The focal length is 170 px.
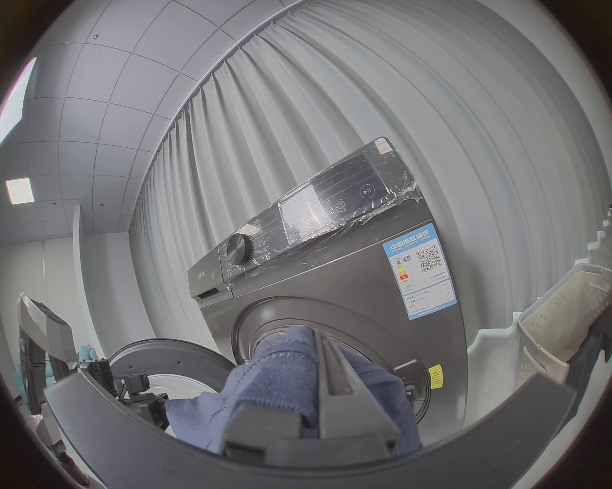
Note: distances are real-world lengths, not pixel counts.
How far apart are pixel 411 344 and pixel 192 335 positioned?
2004 millimetres

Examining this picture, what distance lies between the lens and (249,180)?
3.141 feet

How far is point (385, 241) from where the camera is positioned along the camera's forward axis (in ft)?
0.640

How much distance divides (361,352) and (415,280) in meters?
0.147

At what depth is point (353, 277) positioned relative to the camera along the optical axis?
218mm

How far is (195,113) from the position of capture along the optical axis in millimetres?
1263

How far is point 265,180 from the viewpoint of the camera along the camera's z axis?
0.898 meters

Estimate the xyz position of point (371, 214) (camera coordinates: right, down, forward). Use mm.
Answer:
(79, -36, 191)

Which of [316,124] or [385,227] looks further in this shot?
[316,124]

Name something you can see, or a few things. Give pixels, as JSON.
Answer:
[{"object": "white perforated laundry basket", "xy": [568, 318]}]

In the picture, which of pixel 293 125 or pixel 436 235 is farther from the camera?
pixel 293 125

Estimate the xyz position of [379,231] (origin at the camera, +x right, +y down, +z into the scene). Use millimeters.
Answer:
(91, -15, 197)

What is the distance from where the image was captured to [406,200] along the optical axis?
174 millimetres

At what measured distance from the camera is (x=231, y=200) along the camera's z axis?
3.426 ft

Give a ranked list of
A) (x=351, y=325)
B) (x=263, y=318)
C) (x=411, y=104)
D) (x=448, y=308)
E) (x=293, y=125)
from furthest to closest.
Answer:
(x=293, y=125)
(x=411, y=104)
(x=263, y=318)
(x=351, y=325)
(x=448, y=308)

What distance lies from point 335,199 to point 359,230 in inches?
2.05

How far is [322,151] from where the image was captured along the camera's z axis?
31.39 inches

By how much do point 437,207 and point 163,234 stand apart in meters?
2.434
